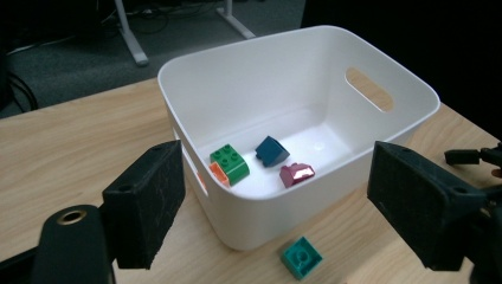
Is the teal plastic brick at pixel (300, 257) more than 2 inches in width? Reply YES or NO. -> NO
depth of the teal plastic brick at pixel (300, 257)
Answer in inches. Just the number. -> 11.1
